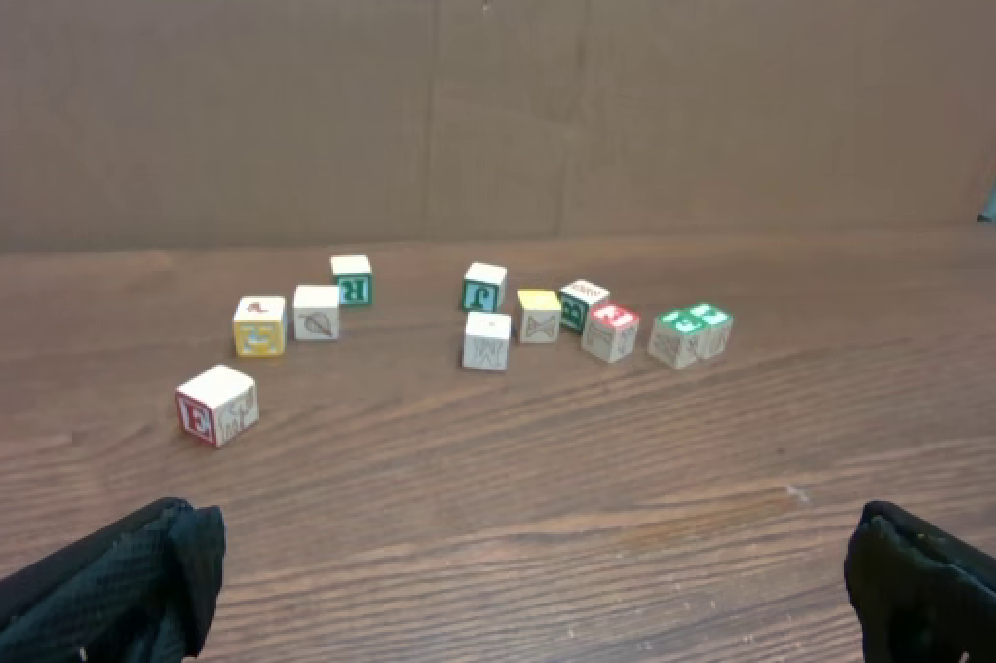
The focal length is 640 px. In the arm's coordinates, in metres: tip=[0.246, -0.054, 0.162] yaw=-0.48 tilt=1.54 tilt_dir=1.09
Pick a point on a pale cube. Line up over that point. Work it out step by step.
Pale cube: pixel (316, 299)
Where the gripper would land: below the picture
Offset right in the picture ≈ -0.122 m
Offset up in the picture ≈ 0.330 m
Picture right, in the arm's axes = (cos(yaw), sin(yaw)) = (cos(-0.48), sin(-0.48)) = (0.887, -0.462)
Picture up, in the arm's axes = (-sin(yaw), cos(yaw)) = (0.462, 0.887)
Move = offset right · picture right + offset up · picture up = -0.122 · (0.887, -0.462) + 0.330 · (0.462, 0.887) = (0.044, 0.349) m
New position = tip + move = (0.246, -0.054) + (0.044, 0.349) = (0.290, 0.295) m
Distance to move = √(0.044² + 0.349²) = 0.352 m
Lined up before moving (within 0.02 m)? 0.352 ≥ 0.02, so no
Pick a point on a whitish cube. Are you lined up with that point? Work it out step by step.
Whitish cube: pixel (217, 398)
Where the gripper would land: below the picture
Offset right in the picture ≈ -0.143 m
Offset up in the picture ≈ 0.209 m
Picture right, in the arm's axes = (cos(yaw), sin(yaw)) = (cos(-0.48), sin(-0.48)) = (0.887, -0.462)
Picture up, in the arm's axes = (-sin(yaw), cos(yaw)) = (0.462, 0.887)
Move = offset right · picture right + offset up · picture up = -0.143 · (0.887, -0.462) + 0.209 · (0.462, 0.887) = (-0.030, 0.251) m
New position = tip + move = (0.246, -0.054) + (-0.030, 0.251) = (0.216, 0.197) m
Distance to move = √((-0.030)² + 0.251²) = 0.253 m
Lined up (within 0.02 m)? 0.253 ≥ 0.02, so no
